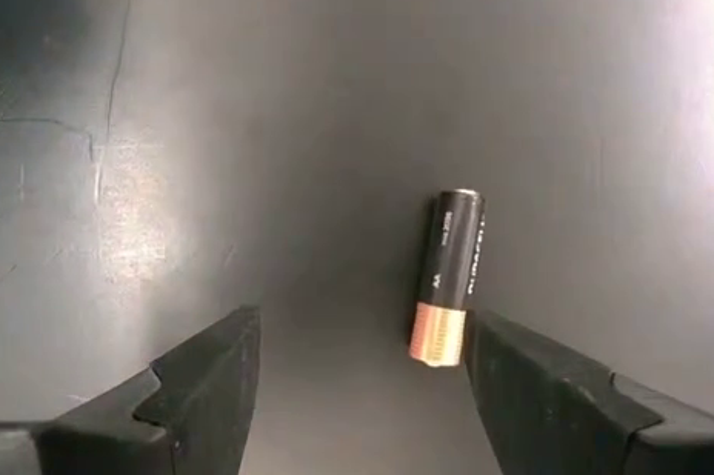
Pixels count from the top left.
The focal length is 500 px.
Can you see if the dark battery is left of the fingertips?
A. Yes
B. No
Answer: B.
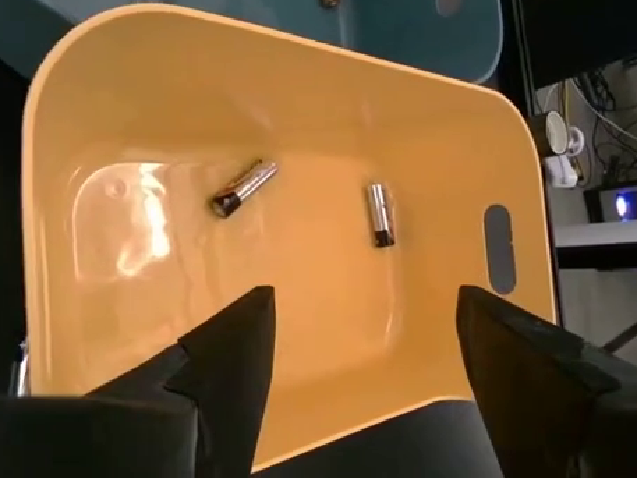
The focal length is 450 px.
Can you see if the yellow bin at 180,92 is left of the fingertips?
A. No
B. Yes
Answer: B.
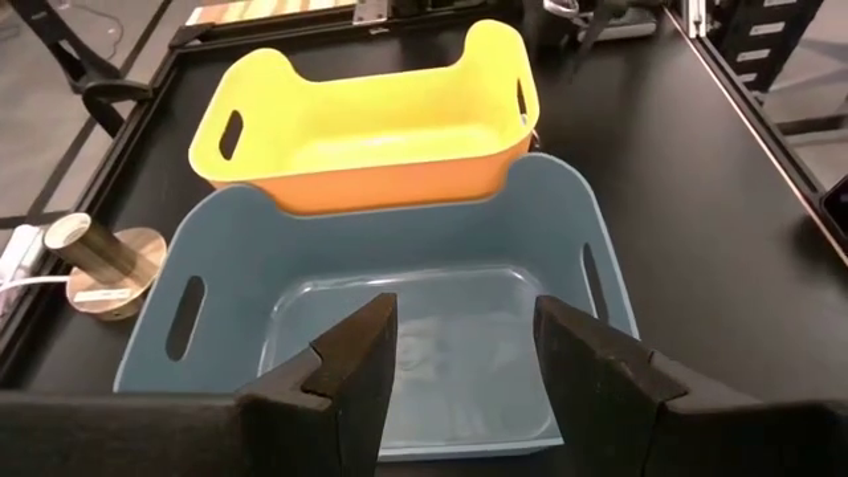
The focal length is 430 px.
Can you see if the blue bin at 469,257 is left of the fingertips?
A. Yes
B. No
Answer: B.
